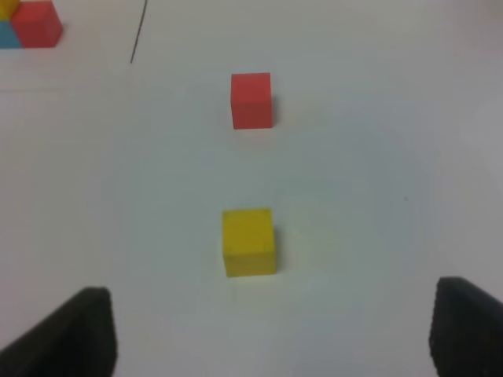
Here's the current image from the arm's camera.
Judging from the image, the red cube at (251, 100) is about six centimetres long.
Out of the yellow cube at (249, 241) and the red cube at (251, 100), the one further from the camera is the red cube.
The real-world width of the red cube at (251, 100) is close to four centimetres.
The segment joining the yellow cube at (249, 241) and the red cube at (251, 100) has a length of sixteen centimetres.
